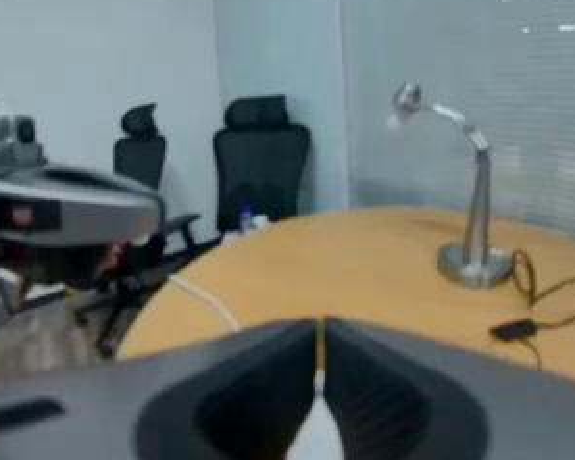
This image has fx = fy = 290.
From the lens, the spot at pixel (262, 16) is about 128.4 cm away.
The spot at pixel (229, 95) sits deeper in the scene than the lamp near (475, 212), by 128.8 cm.
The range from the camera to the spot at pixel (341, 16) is 92.9 cm.
